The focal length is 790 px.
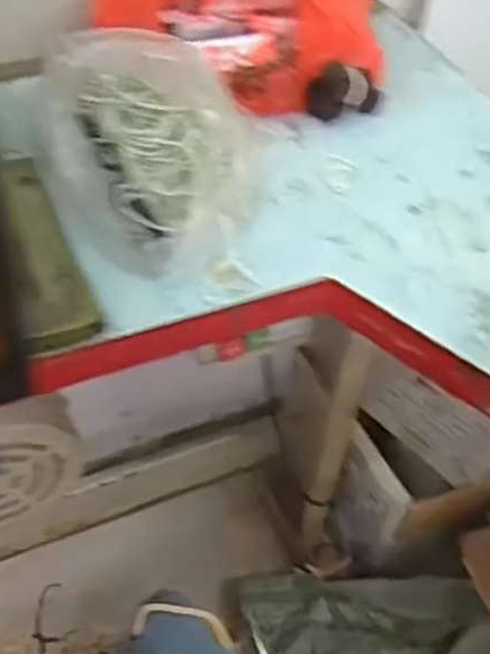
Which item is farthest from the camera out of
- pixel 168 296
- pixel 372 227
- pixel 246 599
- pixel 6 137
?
pixel 246 599

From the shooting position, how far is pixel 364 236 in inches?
23.22

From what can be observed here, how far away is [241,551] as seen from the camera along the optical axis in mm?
1199

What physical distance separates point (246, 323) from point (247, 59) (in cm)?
25.5

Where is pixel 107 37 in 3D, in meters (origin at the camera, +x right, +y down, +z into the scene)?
(-0.094, -0.197, 0.549)

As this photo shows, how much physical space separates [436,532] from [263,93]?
65.1cm

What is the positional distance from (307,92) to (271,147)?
2.98 inches

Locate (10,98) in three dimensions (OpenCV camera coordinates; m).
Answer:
(-0.196, -0.191, 0.667)

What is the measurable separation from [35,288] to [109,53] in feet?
0.58

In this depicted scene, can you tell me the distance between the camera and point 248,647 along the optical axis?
3.445 ft

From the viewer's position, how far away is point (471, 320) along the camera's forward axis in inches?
21.06

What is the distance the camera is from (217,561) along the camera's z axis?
3.881 ft

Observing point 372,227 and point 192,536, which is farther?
point 192,536

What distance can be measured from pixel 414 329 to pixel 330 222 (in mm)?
116

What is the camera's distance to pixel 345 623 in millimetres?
1060

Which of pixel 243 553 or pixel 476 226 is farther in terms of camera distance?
pixel 243 553

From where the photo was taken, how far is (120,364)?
1.696 feet

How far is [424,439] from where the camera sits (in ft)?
3.43

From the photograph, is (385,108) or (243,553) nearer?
(385,108)

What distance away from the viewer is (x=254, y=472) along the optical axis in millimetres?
1228

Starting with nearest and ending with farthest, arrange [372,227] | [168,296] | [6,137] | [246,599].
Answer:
[168,296] < [372,227] < [6,137] < [246,599]

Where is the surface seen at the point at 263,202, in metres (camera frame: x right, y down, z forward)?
(0.014, -0.093, 0.600)

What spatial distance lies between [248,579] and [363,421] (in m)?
0.28
